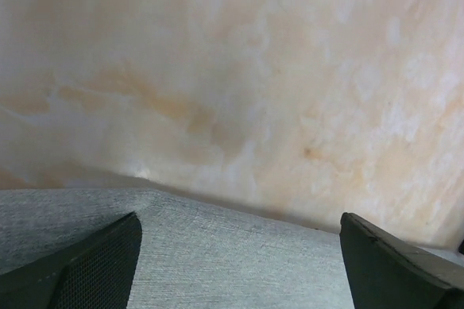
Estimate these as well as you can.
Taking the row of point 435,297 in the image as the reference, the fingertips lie above it.
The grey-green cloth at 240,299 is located 0.09 m from the end effector's fingertips.
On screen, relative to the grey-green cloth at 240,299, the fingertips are higher.
